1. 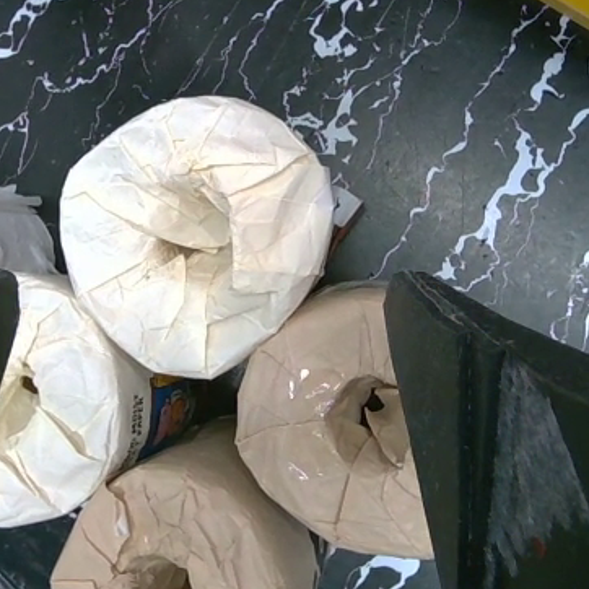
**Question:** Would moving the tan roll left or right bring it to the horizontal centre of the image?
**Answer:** right

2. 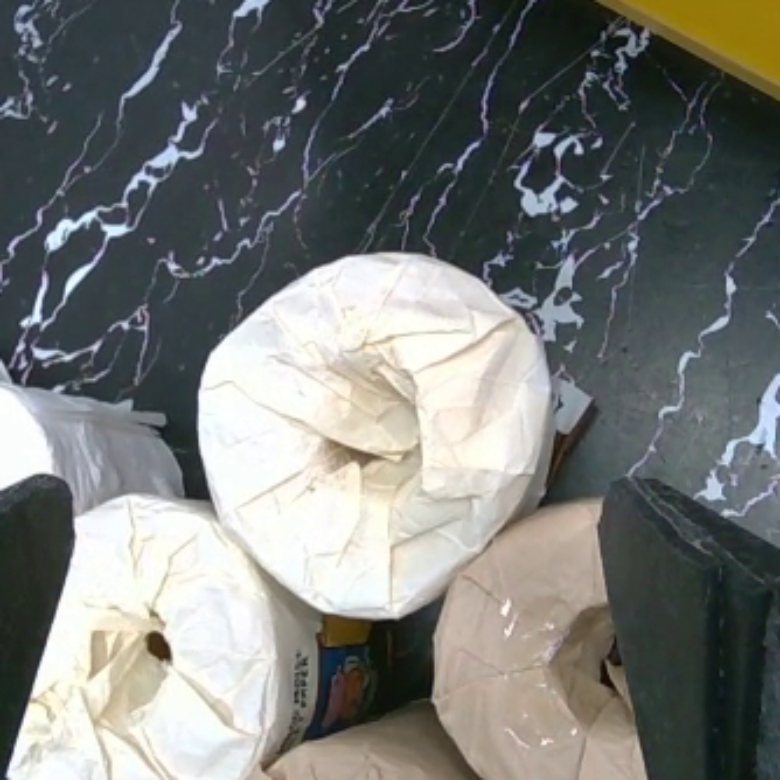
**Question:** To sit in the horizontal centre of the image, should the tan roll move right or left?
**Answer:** left

